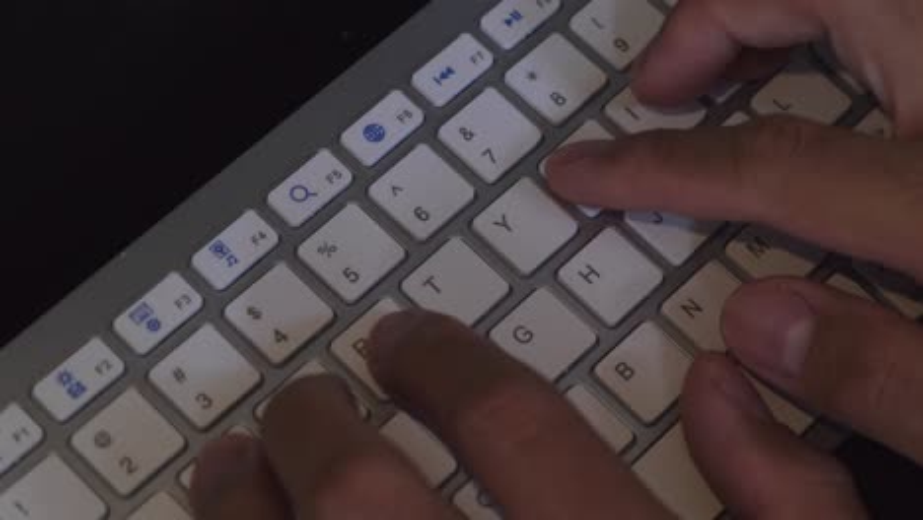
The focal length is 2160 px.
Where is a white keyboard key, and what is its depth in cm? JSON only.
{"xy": [129, 442], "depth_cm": 36.3}
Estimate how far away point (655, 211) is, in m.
0.383
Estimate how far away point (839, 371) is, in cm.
37.0
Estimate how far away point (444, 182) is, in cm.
38.1
